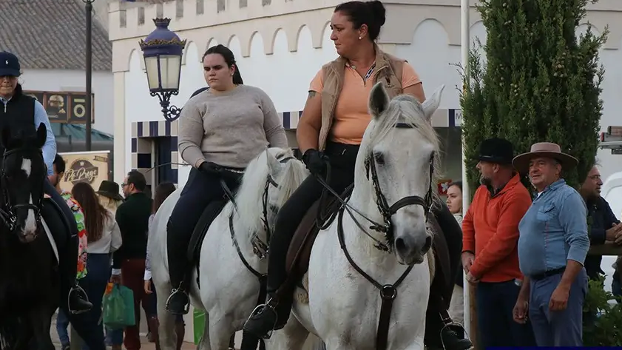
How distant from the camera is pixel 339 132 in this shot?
8.08 meters

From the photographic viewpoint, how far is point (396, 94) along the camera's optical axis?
7.94 m

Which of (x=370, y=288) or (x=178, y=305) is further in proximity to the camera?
(x=178, y=305)

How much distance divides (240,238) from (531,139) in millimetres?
2597

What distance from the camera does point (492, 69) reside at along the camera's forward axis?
35.3 feet

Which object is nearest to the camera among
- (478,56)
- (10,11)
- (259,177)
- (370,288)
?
(370,288)

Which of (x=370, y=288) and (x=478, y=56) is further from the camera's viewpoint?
(x=478, y=56)

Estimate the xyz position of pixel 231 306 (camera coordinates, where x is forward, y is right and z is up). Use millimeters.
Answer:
(9289, -550, -906)

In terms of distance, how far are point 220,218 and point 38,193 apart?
4.22 feet

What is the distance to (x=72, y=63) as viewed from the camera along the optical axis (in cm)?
5779

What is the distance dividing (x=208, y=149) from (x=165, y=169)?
1488 cm

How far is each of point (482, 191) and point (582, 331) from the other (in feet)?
4.19

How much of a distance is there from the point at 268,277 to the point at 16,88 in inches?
112

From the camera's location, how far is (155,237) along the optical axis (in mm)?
11030

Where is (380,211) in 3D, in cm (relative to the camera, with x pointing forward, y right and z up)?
(700, 36, -19)

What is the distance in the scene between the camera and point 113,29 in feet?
85.9

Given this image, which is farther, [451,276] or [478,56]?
[478,56]

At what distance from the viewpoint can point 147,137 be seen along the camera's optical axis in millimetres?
25091

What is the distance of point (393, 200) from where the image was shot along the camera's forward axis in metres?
6.77

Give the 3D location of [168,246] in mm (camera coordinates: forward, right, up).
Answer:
(9931, -1051, -528)

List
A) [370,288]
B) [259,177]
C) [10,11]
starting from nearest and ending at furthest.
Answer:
[370,288]
[259,177]
[10,11]

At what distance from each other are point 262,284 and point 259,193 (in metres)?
0.63

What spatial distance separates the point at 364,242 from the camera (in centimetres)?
725
